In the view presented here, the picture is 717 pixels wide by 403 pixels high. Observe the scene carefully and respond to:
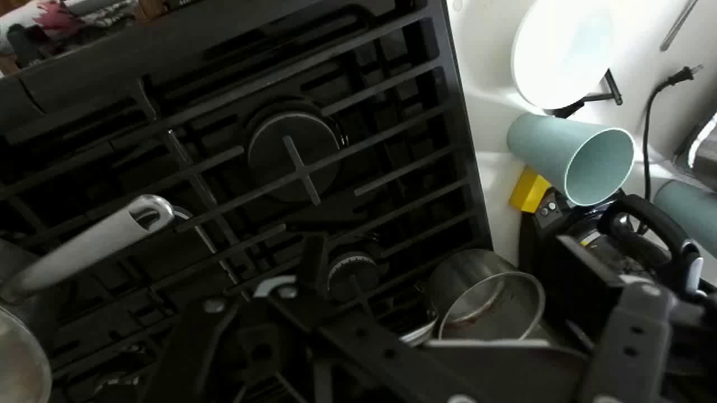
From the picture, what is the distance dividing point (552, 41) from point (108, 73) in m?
0.48

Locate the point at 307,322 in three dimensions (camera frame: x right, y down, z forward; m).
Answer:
(-0.013, 0.029, 0.100)

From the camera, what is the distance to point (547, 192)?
57.1 centimetres

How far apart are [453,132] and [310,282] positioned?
1.287ft

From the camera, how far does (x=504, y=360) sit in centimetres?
9.1

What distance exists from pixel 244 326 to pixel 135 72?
337 millimetres

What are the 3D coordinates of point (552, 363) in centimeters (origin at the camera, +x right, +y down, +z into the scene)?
(4.2, 3.5, 9.0)

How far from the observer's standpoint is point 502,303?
23.64 inches

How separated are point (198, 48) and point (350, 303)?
36.3 cm

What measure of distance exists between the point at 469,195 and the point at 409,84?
161 mm

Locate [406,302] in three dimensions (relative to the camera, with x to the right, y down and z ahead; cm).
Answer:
(6.6, 14.3, 59.8)

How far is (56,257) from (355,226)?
0.29m

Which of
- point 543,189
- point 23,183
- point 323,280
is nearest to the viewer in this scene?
point 323,280

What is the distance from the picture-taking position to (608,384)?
0.07 metres

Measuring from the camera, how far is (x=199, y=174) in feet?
1.37

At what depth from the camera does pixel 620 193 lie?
58.2 centimetres

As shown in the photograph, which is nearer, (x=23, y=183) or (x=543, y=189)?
(x=23, y=183)

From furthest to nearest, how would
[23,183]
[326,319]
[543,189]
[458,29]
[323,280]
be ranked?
1. [543,189]
2. [458,29]
3. [23,183]
4. [323,280]
5. [326,319]

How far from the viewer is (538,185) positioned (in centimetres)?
55.9

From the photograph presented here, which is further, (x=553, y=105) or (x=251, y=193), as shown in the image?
(x=553, y=105)

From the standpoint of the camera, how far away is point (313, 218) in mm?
528

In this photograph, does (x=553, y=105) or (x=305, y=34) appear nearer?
(x=305, y=34)

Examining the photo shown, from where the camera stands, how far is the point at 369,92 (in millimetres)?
425
